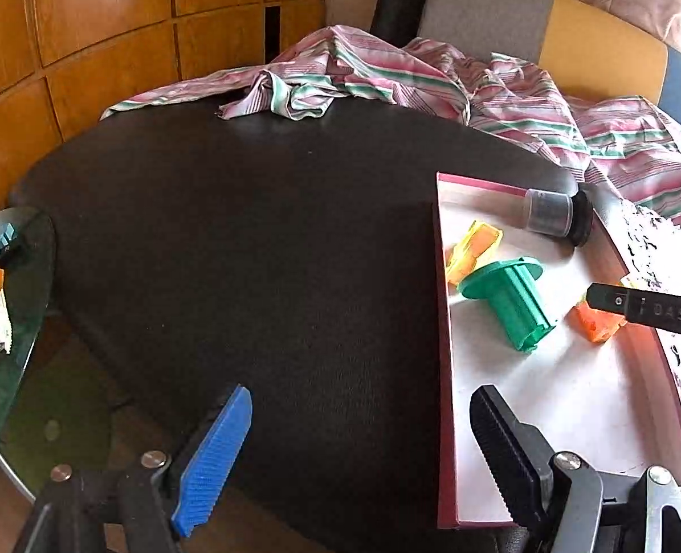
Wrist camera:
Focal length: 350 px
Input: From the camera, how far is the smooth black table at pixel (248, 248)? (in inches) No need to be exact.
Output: The z-distance from the camera to the smooth black table at pixel (248, 248) is 12in.
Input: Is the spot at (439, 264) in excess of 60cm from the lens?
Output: no
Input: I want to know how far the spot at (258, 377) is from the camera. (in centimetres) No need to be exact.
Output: From the lens, the spot at (258, 377) is about 21cm away.
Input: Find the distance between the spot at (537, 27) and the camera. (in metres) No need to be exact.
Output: The depth of the spot at (537, 27) is 0.70m.
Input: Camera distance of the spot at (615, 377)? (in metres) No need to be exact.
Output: From where the picture was taken, the spot at (615, 377) is about 0.20m away.
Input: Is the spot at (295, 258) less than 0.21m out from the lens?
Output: no
